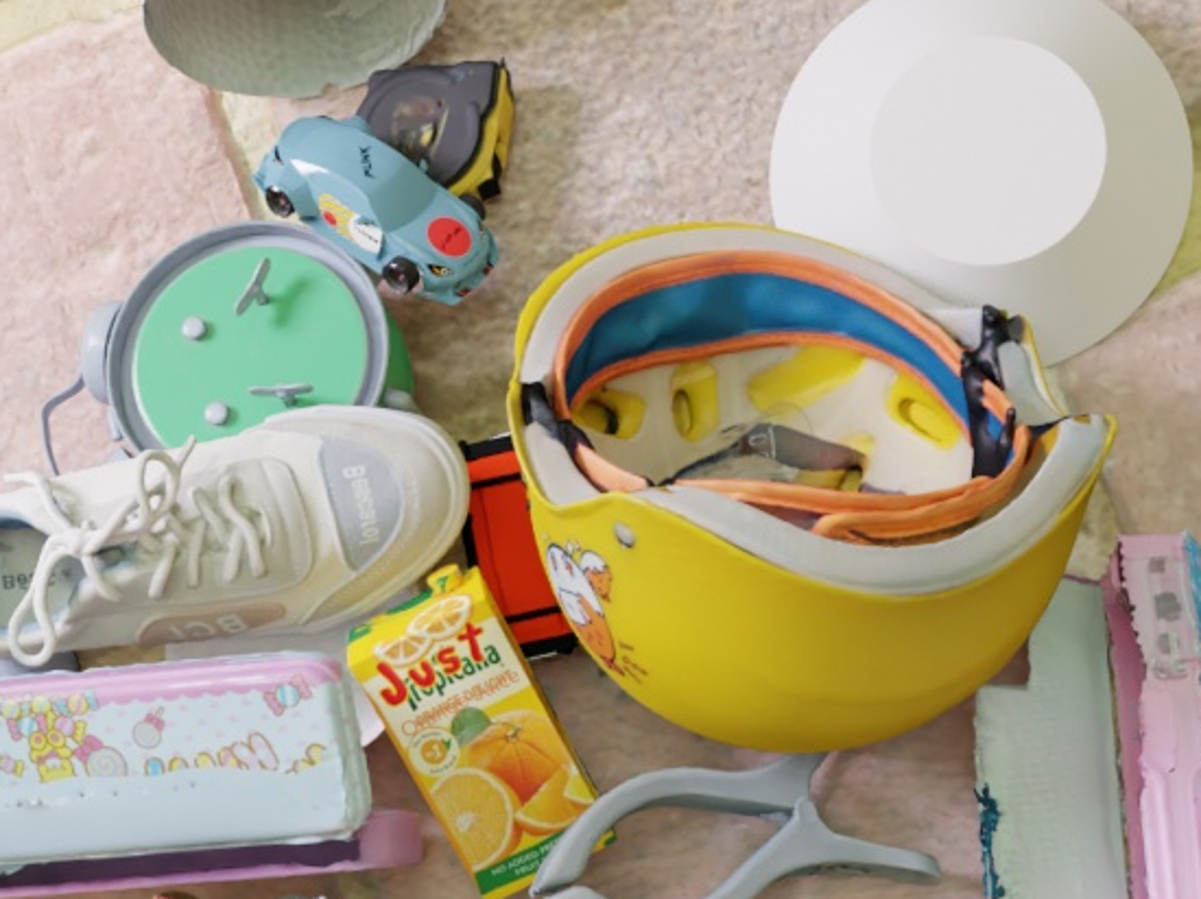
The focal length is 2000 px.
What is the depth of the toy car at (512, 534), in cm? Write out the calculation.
Edges: (469, 443), (540, 659)
Real size ≈ 9.4 cm
Size in pixels = √((540 − 469)² + (659 − 443)²) = 227 px
Depth = focal length × real size ÷ size in pixels = 2000 × 9.4 ÷ 227 = 82.8 cm
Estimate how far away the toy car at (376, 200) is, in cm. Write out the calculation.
Edges: (277, 140), (482, 283)
Real size ≈ 10.5 cm
Size in pixels = √((482 − 277)² + (283 − 140)²) = 250 px
Depth = focal length × real size ÷ size in pixels = 2000 × 10.5 ÷ 250 = 84.0 cm
